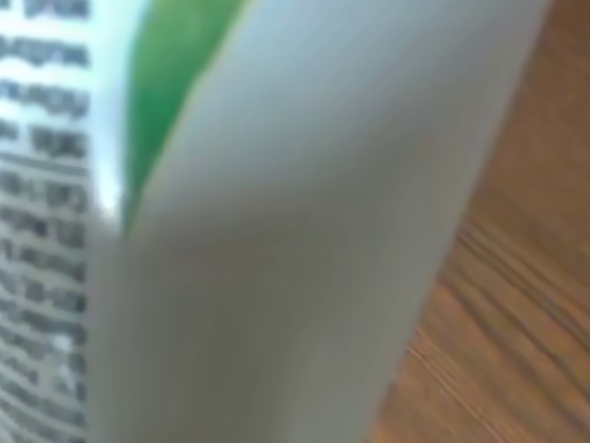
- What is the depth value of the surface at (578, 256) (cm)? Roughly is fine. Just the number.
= 28
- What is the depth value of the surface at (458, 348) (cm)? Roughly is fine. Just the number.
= 30
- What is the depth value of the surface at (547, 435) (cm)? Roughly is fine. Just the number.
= 28
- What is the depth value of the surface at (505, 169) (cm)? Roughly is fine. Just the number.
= 30
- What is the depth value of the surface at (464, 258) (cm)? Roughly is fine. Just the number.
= 30
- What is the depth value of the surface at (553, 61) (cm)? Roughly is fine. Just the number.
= 30
